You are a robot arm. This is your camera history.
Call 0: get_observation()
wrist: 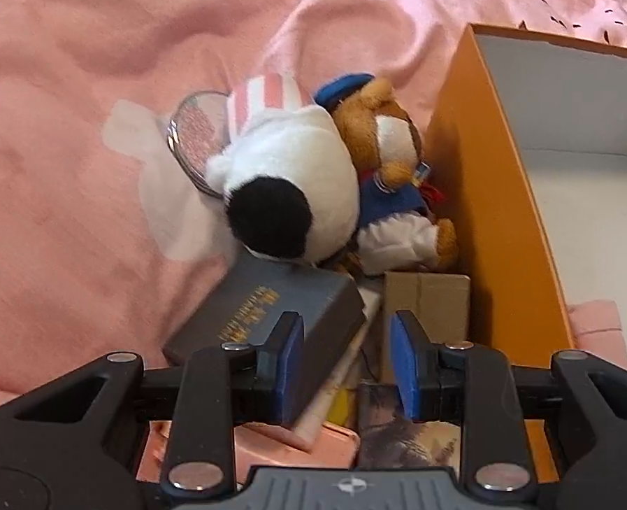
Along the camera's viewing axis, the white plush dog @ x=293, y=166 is 26 centimetres out.
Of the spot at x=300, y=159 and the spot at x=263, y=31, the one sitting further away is the spot at x=263, y=31.
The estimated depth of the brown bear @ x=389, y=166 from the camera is 29 centimetres.
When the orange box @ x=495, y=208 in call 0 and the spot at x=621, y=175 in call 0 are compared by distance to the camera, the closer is the orange box @ x=495, y=208 in call 0.
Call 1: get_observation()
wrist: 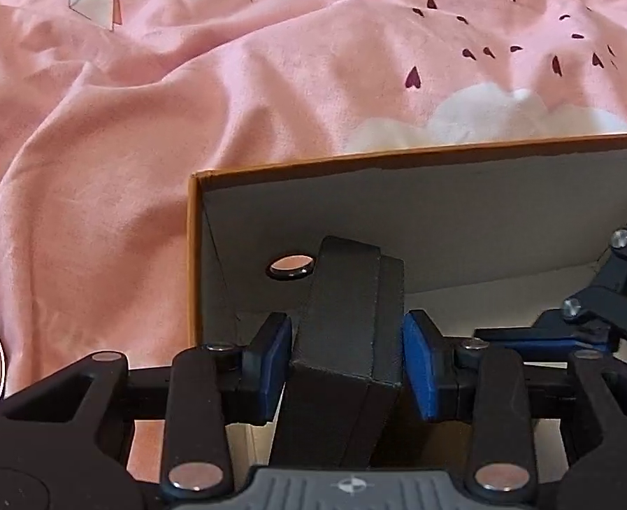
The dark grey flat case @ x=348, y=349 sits 14 centimetres from the camera.
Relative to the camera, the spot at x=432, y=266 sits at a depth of 25 centimetres.
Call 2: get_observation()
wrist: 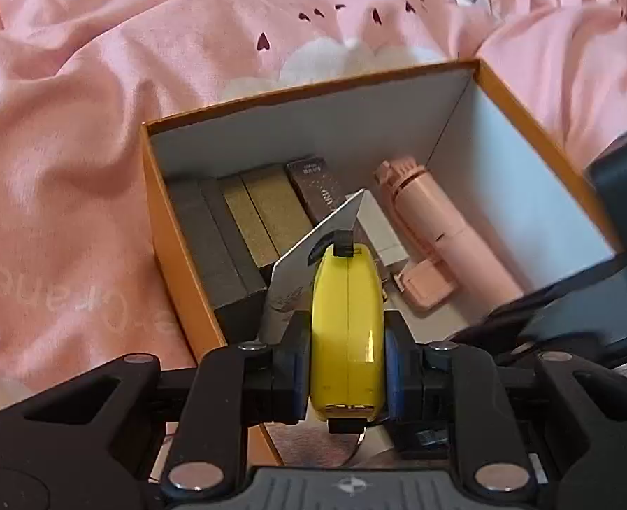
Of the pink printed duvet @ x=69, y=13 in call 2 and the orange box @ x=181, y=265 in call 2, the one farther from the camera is the pink printed duvet.
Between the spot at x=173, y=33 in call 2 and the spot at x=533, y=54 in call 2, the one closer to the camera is the spot at x=173, y=33 in call 2.
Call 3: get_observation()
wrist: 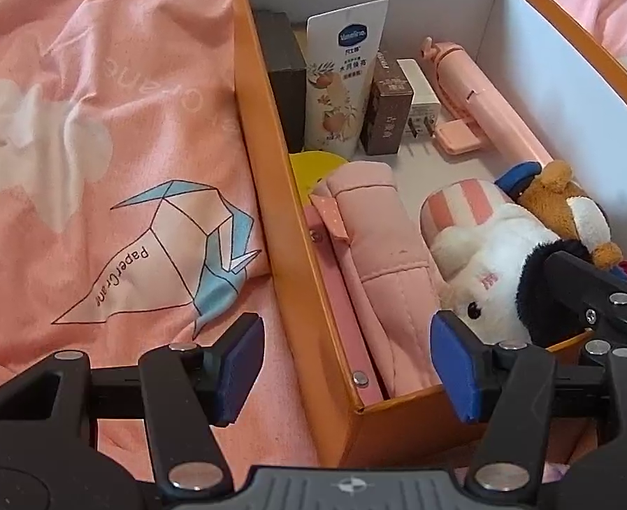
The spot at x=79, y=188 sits 30 centimetres from the camera.
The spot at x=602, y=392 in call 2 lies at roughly 8 centimetres from the camera.
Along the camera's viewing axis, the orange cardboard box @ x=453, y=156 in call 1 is 18 centimetres out.
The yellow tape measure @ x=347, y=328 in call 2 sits 13 centimetres from the camera.
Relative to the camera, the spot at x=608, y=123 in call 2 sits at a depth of 36 centimetres.
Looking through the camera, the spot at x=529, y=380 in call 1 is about 10 centimetres away.
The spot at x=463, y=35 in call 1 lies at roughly 35 centimetres from the camera.
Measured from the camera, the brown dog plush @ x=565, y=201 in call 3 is 26 centimetres away.
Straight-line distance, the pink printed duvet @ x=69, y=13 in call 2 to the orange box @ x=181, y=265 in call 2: 28 centimetres.
